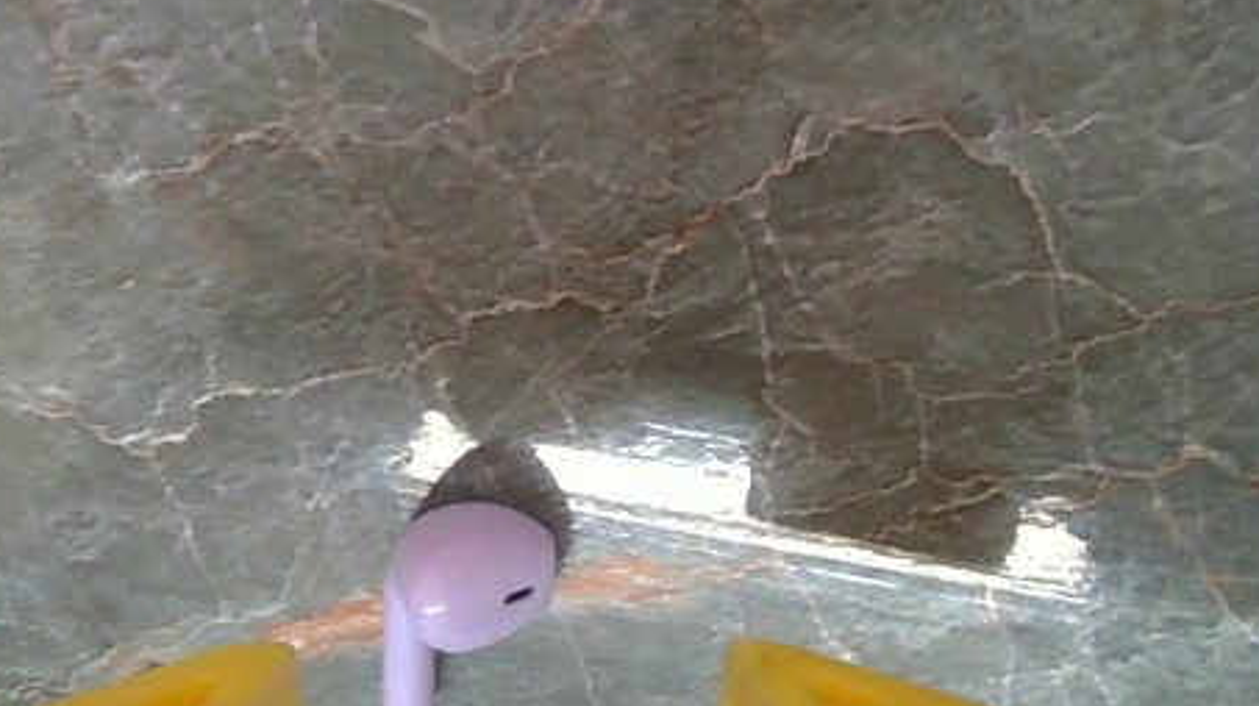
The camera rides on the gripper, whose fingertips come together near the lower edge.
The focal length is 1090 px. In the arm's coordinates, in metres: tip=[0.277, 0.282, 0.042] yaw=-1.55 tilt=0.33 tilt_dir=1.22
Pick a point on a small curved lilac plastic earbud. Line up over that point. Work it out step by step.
Small curved lilac plastic earbud: pixel (473, 565)
Spot straight below the gripper: (566, 567)
Offset right in the image ≈ -0.009 m
Offset up in the image ≈ 0.001 m
Image right, in the arm's axes = (cos(yaw), sin(yaw)) = (cos(-1.55), sin(-1.55)) = (0.021, -1.000)
Image up, in the arm's axes = (-sin(yaw), cos(yaw)) = (1.000, 0.021)
Move = offset right × image right + offset up × image up = -0.009 × (0.021, -1.000) + 0.001 × (1.000, 0.021) = (0.001, 0.009) m
New position = tip + move = (0.277, 0.282) + (0.001, 0.009) = (0.278, 0.291) m
Length of the move = √(0.001² + 0.009²) = 0.009 m
Lined up to begin with (within 0.02 m)? 0.009 < 0.02, so yes
